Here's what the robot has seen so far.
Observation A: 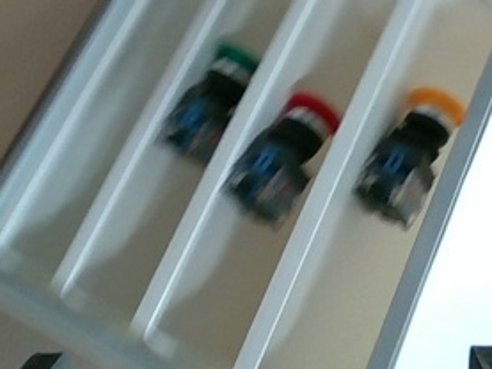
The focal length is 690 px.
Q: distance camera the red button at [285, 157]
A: Relative to the camera, the red button at [285, 157] sits at a depth of 39.7 cm.
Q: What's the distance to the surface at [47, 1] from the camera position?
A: The camera is separated from the surface at [47, 1] by 44.7 cm.
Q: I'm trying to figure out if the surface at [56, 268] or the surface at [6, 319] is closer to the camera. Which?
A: Comparing the surface at [56, 268] and the surface at [6, 319], the smaller distance from the camera belongs to the surface at [56, 268].
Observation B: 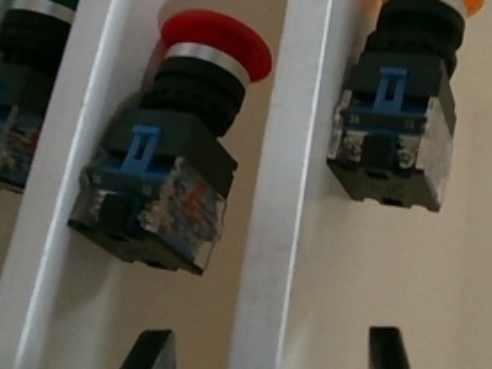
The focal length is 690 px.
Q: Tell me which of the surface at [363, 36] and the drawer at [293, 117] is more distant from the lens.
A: Between the surface at [363, 36] and the drawer at [293, 117], the more distant from the lens is the surface at [363, 36].
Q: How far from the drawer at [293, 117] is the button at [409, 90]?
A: Straight-line distance, the button at [409, 90] to the drawer at [293, 117]: 3.6 cm.
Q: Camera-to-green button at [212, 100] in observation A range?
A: The scene depth at the green button at [212, 100] in observation A is 43.6 cm.
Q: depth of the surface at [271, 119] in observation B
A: The distance between the lens and the surface at [271, 119] in observation B is 18.0 cm.
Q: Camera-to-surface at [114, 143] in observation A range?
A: The camera sees the surface at [114, 143] in observation A at a depth of 48.0 cm.
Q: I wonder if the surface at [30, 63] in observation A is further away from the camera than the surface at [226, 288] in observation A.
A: yes
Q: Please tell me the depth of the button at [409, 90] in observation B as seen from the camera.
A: The button at [409, 90] in observation B is at a depth of 18.8 cm.
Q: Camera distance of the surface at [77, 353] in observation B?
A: The surface at [77, 353] in observation B lies at roughly 20.2 cm from the camera.
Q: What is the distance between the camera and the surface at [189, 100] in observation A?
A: The scene depth at the surface at [189, 100] in observation A is 44.2 cm.
